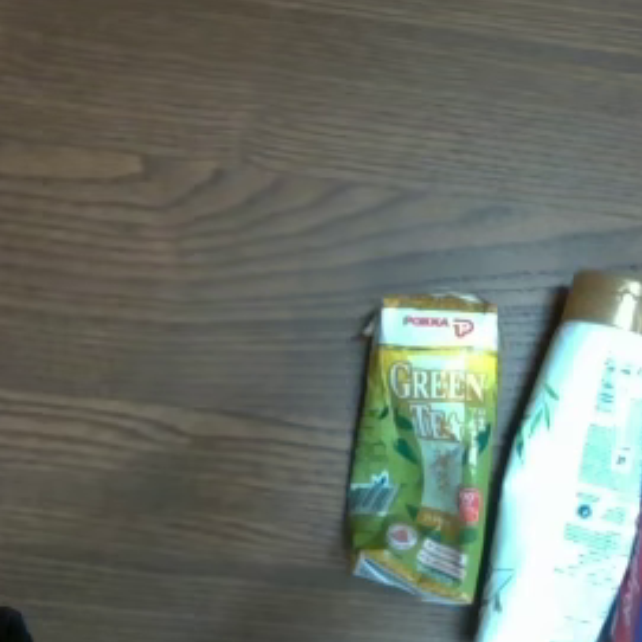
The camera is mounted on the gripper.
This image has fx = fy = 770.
> Need to know how long the green packet at (425, 451) is before moving on.
5.0 inches
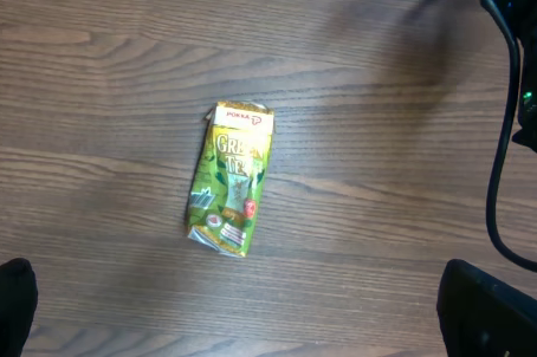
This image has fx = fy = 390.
> Need to know how long the packet at (231, 173) is before moving on.
5.2 inches
